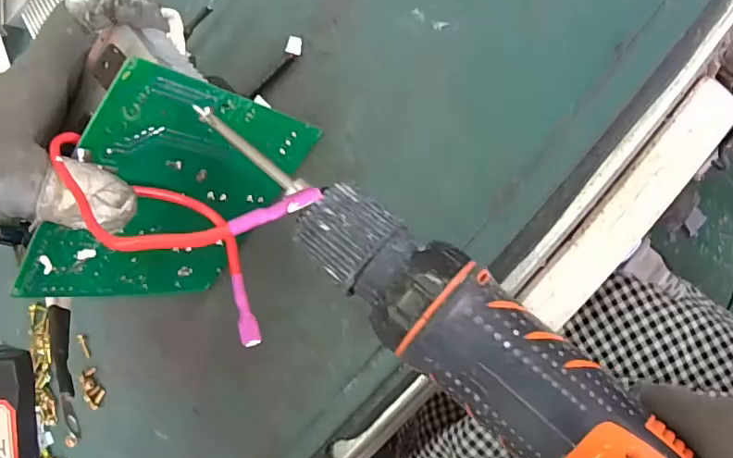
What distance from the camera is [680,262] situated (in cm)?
87.2

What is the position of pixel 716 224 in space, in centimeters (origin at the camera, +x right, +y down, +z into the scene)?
(60.2, -1.9, 85.3)

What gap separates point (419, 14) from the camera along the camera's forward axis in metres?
0.29

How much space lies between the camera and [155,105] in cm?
21.1

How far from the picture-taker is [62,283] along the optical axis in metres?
0.24

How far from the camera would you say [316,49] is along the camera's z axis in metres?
0.32

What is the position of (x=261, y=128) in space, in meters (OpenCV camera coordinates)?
(-0.050, -0.049, 0.270)

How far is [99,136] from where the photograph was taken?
200 millimetres

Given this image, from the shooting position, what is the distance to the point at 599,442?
5.96 inches

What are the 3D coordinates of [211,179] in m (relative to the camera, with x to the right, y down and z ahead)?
(-0.074, -0.024, 0.267)

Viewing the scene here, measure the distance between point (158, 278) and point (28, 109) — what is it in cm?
12.4

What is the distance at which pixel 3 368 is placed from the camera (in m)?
0.19

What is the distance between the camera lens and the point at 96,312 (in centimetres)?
38.1
